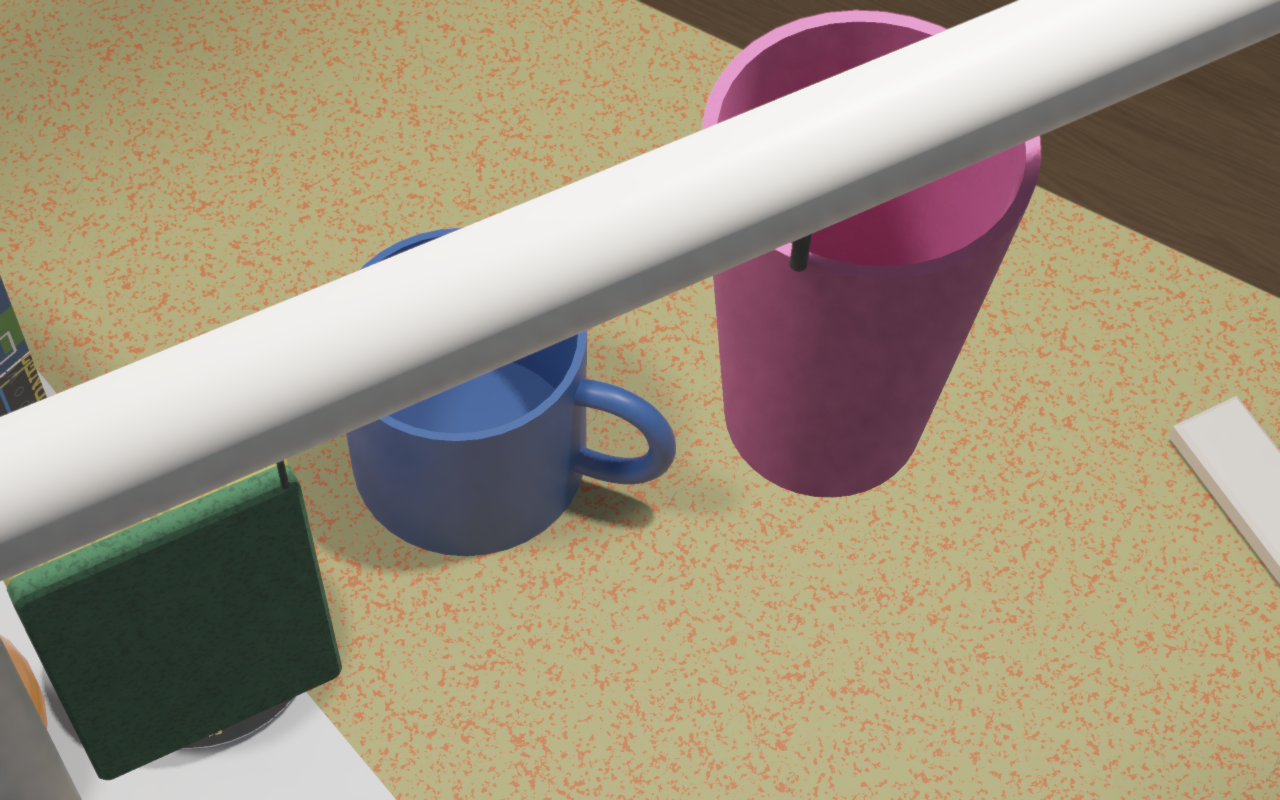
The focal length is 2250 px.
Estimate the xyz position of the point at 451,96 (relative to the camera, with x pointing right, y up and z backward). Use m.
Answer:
(-0.080, 0.129, -0.953)

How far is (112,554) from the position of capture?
16.05 inches

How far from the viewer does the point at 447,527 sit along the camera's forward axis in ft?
2.687

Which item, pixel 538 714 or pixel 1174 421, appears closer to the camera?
pixel 538 714

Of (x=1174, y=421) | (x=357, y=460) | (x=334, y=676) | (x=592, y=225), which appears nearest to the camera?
(x=592, y=225)

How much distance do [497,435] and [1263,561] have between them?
0.295 meters

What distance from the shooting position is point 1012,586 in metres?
0.836

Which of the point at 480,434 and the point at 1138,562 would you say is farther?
the point at 1138,562

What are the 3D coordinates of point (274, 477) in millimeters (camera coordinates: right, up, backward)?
(-68, -14, -417)

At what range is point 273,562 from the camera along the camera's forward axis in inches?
17.12

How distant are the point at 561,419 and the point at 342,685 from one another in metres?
0.126

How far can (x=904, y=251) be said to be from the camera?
1.732 feet

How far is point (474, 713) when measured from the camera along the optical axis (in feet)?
2.639

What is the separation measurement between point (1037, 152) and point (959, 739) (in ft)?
1.263

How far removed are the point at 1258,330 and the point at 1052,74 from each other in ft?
1.681

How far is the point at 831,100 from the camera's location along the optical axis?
408 mm

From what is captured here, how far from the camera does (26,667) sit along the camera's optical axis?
2.488ft
